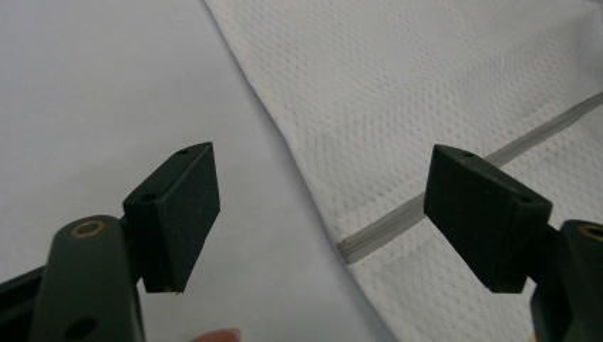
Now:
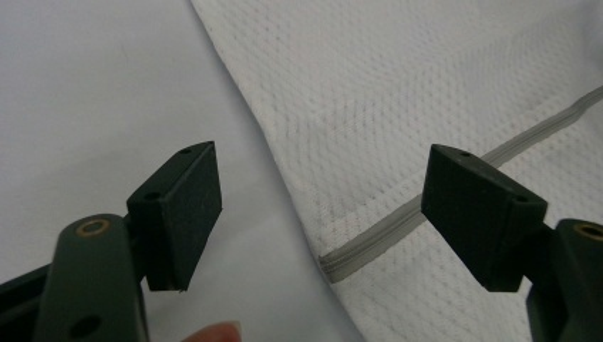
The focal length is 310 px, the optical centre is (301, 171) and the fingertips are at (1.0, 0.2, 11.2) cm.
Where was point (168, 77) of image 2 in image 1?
[210, 103]
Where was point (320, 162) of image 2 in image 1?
[335, 166]
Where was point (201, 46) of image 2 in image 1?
[235, 77]
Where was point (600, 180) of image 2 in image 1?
[598, 178]
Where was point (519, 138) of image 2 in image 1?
[517, 143]
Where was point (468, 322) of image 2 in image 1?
[471, 302]
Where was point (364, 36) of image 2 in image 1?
[370, 61]
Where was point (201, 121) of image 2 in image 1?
[236, 137]
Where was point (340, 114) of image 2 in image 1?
[351, 127]
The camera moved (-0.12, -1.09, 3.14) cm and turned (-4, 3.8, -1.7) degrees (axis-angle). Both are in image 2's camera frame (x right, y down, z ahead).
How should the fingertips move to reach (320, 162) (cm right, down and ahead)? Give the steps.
In image 1: (335, 166)
Lens distortion: small
With the camera's turn undone = (335, 166) rotated by (4, -3.8, 1.7) degrees = (315, 145)
Parallax in y = 145 - 162 = -17 px
Pixels from centre = 145 - 171 = -26 px
Depth = (focal length · move down - pixels from centre · move ahead) / parallax = (310 · (-1.09) - (-26) · 3.14) / (-17) = (-337.9 - (-81.64)) / (-17) = -256.26 / (-17) = 15.1 cm
Right of the camera = (x - centre x) · depth / focal length = (320 - 301) · 15.1 / 310 = 0.9 cm
Down from the camera = (y - centre y) · depth / focal length = (162 - 171) · 15.1 / 310 = -0.4 cm
Offset = (right, down, depth) - fingertips = (0.9, -0.4, 15.1) - (1.0, 0.2, 11.2) = (-0.1, -0.6, 3.9) cm
Would closing now pinch that exact spot? no
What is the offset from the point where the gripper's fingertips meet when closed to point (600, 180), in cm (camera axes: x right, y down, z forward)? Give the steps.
In image 1: (598, 178)
Lens distortion: small
With the camera's turn undone = (598, 178) rotated by (4, -3.8, 1.7) degrees = (561, 165)
Parallax in x = 561 - 600 = -39 px
Pixels from centre = 561 - 301 = 260 px
Depth = (focal length · move right - pixels from centre · move ahead) / parallax = (310 · (-0.12) - 260 · 3.14) / (-39) = (-37.2 - 816.4) / (-39) = -853.6 / (-39) = 21.9 cm
Right of the camera ≈ 21.4 cm
Down from the camera ≈ 0.6 cm
Offset = (right, down, depth) - fingertips = (21.4, 0.6, 21.9) - (1.0, 0.2, 11.2) = (20.4, 0.4, 10.7) cm
Would closing now pinch that exact spot? no
